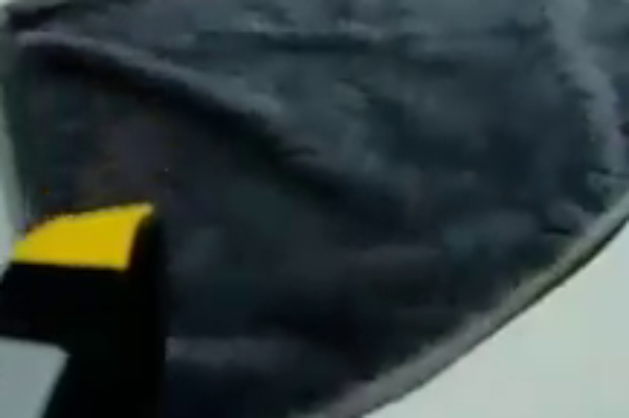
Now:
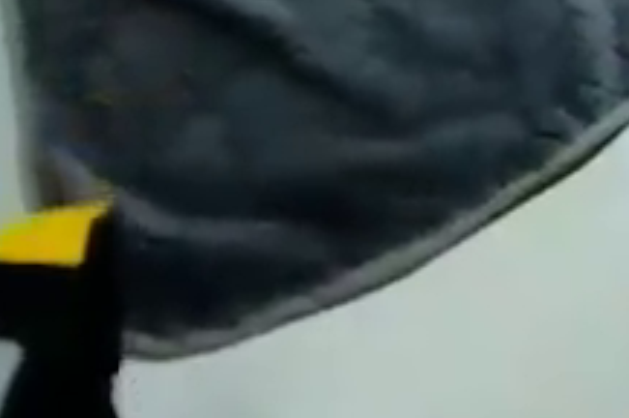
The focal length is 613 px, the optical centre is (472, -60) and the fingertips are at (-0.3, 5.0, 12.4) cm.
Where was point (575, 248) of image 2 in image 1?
[593, 343]
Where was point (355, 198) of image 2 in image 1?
[360, 310]
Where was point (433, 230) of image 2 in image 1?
[444, 339]
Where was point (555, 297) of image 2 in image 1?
[576, 395]
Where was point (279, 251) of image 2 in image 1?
[287, 368]
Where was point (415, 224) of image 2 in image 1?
[424, 334]
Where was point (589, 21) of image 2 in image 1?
[593, 102]
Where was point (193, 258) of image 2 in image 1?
[202, 379]
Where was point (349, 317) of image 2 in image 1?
out of view
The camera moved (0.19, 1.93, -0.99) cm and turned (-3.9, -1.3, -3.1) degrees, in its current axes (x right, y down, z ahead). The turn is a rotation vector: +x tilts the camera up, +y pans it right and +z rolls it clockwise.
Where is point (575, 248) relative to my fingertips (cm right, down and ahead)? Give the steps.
Same point in image 1: (593, 343)
Lens distortion: too large to triangulate
Estimated depth ≈ 17.9 cm
Right of the camera ≈ 3.4 cm
Down from the camera ≈ 10.0 cm
Offset = (right, down, depth) - fingertips = (3.4, 10.0, 17.9) - (-0.3, 5.0, 12.4) = (3.7, 5.0, 5.5) cm
Would closing now pinch that exact spot? no
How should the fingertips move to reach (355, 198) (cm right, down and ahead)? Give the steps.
Same point in image 1: (360, 310)
Lens distortion: too large to triangulate
Estimated depth ≈ 18.7 cm
Right of the camera ≈ -3.9 cm
Down from the camera ≈ 8.5 cm
Offset = (right, down, depth) - fingertips = (-3.9, 8.5, 18.7) - (-0.3, 5.0, 12.4) = (-3.6, 3.5, 6.3) cm
Would closing now pinch that exact spot? no
